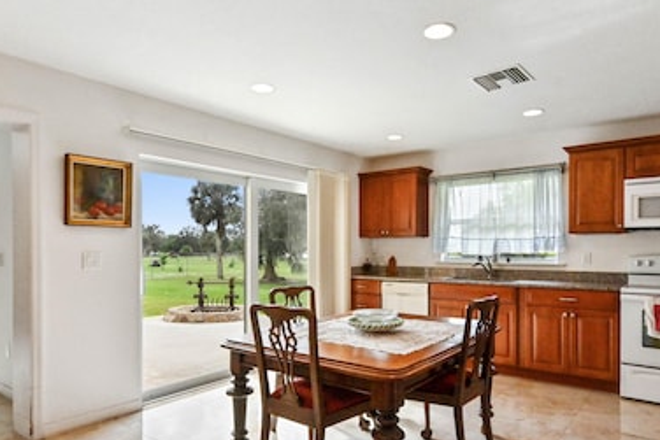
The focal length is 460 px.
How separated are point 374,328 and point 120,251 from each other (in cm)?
198

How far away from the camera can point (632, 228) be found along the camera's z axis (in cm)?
380

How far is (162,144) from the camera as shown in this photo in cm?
373

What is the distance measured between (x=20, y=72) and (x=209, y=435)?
8.32 ft

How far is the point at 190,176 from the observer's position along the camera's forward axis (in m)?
4.04

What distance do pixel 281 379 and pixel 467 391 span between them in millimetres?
985

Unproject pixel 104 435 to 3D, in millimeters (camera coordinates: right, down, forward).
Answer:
(-1445, 1404, 2917)

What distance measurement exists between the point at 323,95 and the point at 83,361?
253 centimetres

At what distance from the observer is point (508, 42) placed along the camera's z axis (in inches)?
103

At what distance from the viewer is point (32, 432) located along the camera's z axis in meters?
2.86

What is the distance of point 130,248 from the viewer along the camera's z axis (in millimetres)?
3450

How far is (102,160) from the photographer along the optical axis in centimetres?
330

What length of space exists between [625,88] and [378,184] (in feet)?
9.12

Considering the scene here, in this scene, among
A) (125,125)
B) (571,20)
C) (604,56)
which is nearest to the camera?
(571,20)

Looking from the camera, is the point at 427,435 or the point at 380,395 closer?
the point at 380,395

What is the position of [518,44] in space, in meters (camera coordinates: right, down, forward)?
(1.08, -0.98, 2.64)

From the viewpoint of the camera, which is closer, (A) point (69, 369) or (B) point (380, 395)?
(B) point (380, 395)

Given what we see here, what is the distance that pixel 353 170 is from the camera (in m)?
5.69

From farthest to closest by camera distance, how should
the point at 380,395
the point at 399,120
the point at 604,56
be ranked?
1. the point at 399,120
2. the point at 604,56
3. the point at 380,395

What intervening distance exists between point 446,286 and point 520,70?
2.27 meters

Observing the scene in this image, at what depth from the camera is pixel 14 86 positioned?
2959 millimetres

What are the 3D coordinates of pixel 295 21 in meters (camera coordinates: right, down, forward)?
(-0.16, -0.99, 2.43)

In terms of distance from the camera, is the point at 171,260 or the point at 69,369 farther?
the point at 171,260
